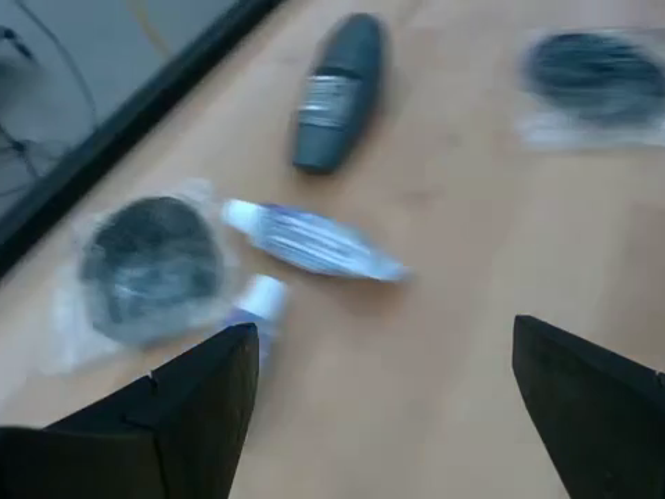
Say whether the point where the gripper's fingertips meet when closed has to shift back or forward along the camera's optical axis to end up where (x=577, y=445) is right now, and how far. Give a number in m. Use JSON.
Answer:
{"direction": "back", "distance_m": 0.029}

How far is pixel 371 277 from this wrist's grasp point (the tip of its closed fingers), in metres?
0.096

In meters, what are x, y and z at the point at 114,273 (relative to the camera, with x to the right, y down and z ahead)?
(-0.118, 0.013, 0.245)

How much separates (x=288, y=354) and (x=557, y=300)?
12.5 cm

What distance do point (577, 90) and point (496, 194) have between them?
0.303 feet

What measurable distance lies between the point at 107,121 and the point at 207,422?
0.984ft

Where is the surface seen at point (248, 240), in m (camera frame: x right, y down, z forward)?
(-0.047, -0.005, 0.252)

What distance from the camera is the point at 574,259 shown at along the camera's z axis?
210 millimetres

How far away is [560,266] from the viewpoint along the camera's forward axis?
0.687 feet

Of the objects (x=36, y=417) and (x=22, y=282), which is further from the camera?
(x=22, y=282)

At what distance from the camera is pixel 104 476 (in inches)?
1.98

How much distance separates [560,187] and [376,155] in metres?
0.104

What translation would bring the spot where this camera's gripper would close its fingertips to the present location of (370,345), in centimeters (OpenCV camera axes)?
(0.5, 2.4, 9.5)

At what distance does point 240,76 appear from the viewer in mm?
349

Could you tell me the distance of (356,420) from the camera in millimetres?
186

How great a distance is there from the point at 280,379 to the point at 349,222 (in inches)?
3.61

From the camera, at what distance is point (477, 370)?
7.43 inches

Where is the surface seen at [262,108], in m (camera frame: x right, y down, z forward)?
(-0.049, -0.100, 0.320)

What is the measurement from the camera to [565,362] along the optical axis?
0.273 feet

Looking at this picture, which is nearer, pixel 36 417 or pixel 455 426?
pixel 455 426

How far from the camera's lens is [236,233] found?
0.256 meters

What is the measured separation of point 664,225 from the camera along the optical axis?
212mm

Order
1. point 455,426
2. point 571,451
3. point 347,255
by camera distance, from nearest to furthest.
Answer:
point 571,451 < point 455,426 < point 347,255

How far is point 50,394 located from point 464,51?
1.077 feet

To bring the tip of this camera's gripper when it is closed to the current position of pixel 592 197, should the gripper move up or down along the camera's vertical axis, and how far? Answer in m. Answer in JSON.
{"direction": "up", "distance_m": 0.047}

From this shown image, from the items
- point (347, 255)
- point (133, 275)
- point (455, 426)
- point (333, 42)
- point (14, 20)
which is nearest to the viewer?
point (455, 426)

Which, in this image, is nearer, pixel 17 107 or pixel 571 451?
pixel 571 451
